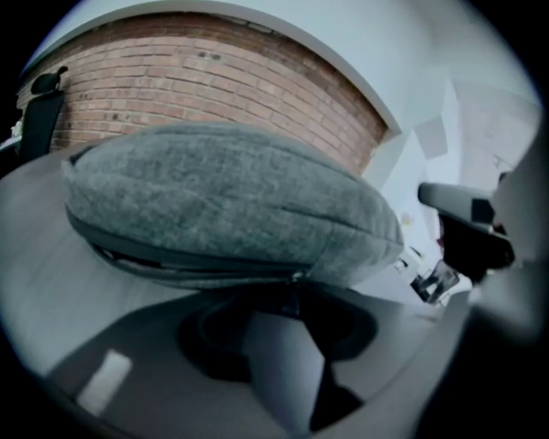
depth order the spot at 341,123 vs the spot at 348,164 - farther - The spot at 348,164.
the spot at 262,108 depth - 463 mm.
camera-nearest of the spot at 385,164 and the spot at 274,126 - The spot at 274,126.
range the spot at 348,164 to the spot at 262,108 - 592 mm.
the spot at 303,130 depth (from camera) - 555 mm.
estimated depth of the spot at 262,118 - 490 mm.
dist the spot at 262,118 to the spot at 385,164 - 765 mm.
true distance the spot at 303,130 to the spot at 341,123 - 238 mm.
